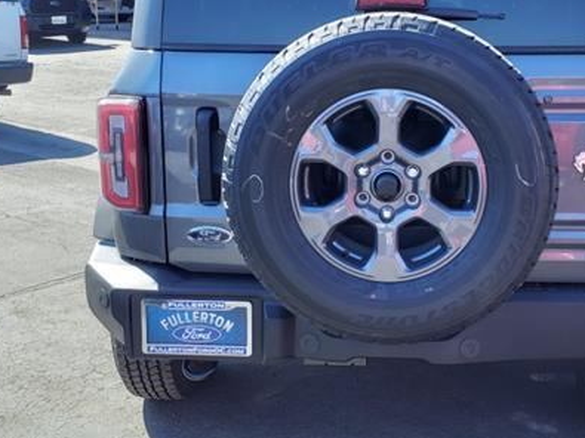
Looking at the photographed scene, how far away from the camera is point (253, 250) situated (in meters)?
2.39

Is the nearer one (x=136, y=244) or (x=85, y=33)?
(x=136, y=244)

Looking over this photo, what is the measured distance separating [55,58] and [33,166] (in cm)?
1051

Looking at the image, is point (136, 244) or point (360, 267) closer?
point (360, 267)

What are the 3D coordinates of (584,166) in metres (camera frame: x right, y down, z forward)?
(0.92, -0.16, 2.54)

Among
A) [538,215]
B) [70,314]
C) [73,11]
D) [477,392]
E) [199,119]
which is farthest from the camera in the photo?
[73,11]

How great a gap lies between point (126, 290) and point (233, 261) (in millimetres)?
359

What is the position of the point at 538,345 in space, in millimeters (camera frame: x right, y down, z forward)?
(768, 396, 2555)

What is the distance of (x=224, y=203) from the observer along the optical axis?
2.49 meters

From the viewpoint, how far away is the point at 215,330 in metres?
2.71

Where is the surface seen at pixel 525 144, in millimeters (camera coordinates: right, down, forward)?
(640, -205, 2223)

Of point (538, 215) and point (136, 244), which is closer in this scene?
point (538, 215)

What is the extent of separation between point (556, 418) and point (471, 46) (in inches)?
70.3

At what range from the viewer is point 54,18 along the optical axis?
20.0m

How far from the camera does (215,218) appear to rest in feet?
9.03

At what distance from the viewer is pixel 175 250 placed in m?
2.83

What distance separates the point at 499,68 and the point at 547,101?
1.14 feet

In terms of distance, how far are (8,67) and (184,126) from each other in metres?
7.58

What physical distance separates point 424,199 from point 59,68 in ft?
48.8

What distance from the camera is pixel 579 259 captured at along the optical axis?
2.61 m

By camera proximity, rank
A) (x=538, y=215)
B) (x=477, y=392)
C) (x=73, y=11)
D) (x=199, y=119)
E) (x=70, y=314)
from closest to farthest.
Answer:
1. (x=538, y=215)
2. (x=199, y=119)
3. (x=477, y=392)
4. (x=70, y=314)
5. (x=73, y=11)

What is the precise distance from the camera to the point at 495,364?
9.05 ft

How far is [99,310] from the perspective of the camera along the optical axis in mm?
2921
